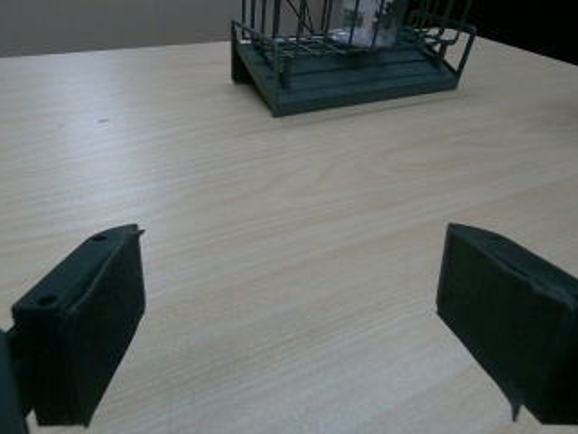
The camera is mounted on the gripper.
**Question:** the spot at (73, 138) further than 160 millimetres from cam
(yes/no)
**Answer:** Yes

**Question:** I need to know which of the spot at (206, 58) and the spot at (441, 226) is farther from the camera.
**Answer:** The spot at (206, 58)

**Question:** How much distance separates the camera from the basket at pixel (347, 76)? Answer in mm. No need to be exact.
**Answer:** 391 millimetres

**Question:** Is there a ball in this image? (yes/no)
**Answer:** No

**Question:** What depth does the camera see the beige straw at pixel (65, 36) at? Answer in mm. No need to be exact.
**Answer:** I don't see a beige straw.

